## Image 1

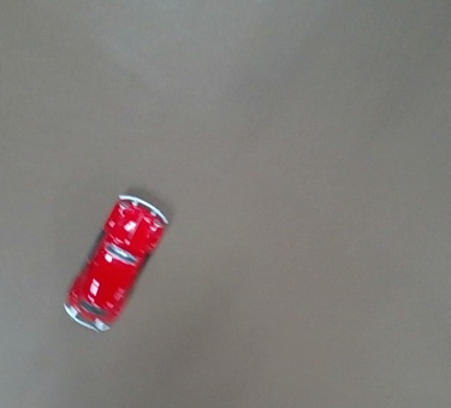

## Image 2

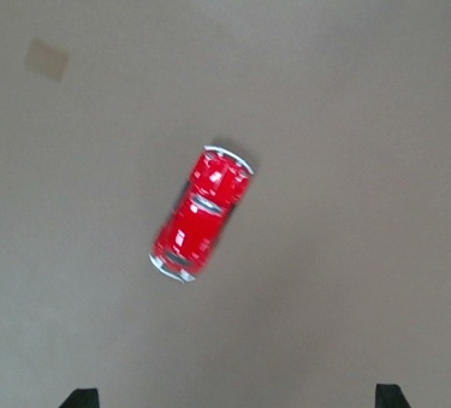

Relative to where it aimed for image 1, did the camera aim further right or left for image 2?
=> left
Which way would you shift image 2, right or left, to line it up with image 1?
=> left
